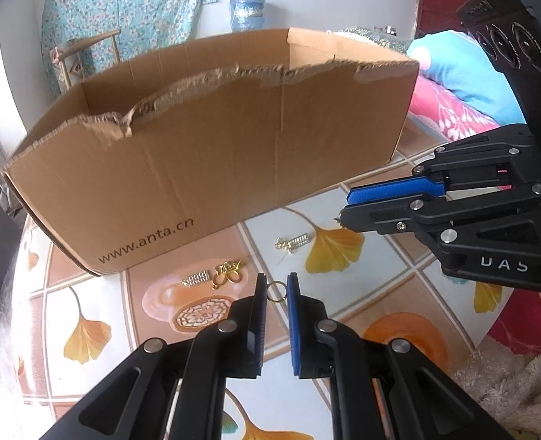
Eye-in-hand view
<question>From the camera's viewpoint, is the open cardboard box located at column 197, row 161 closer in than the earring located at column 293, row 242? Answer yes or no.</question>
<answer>Yes</answer>
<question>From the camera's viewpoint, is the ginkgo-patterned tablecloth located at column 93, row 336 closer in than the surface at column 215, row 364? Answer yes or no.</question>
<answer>No</answer>
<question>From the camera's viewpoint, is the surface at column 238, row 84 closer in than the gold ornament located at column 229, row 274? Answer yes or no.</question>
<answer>Yes</answer>
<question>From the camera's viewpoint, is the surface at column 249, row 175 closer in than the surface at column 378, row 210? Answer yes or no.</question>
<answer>No</answer>
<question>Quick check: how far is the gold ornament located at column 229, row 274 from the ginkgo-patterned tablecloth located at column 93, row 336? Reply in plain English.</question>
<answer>roughly 4.5 in</answer>
